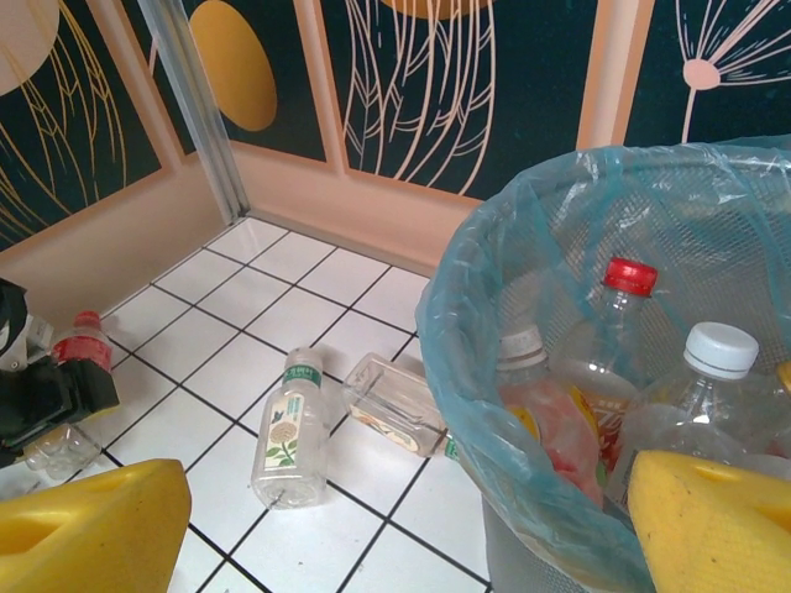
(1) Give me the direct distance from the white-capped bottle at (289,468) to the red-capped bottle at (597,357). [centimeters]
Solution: roughly 26.2 centimetres
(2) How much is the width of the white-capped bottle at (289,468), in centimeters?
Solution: roughly 6.3 centimetres
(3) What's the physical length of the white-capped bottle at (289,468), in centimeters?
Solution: roughly 15.9 centimetres
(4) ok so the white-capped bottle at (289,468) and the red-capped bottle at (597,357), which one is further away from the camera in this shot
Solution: the white-capped bottle
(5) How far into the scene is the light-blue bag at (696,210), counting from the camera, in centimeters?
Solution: roughly 29.7 centimetres
